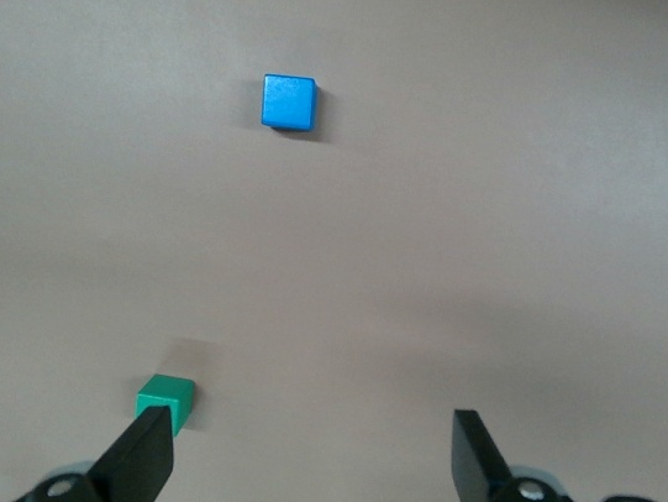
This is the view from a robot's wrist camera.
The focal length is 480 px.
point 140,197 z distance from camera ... 55 cm
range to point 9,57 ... 53 cm
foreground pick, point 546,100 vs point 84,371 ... point 546,100
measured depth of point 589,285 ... 55 cm
